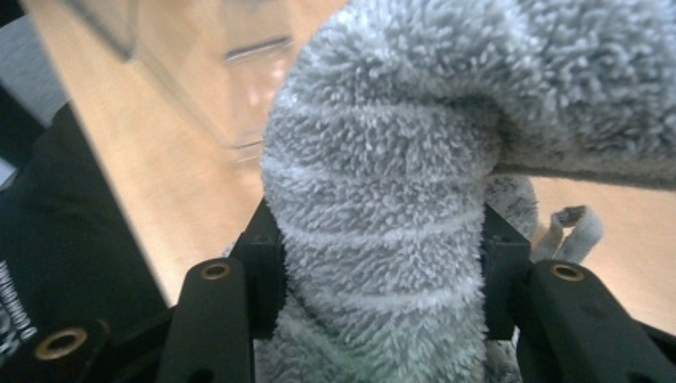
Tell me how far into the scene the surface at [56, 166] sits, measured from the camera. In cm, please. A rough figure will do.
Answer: 31 cm
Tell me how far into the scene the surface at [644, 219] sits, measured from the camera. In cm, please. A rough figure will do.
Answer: 15 cm
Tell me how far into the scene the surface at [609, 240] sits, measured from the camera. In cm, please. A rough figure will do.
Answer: 15 cm
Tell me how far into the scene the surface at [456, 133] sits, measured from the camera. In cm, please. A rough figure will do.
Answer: 6 cm
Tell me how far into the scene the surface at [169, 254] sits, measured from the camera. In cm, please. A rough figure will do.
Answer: 17 cm
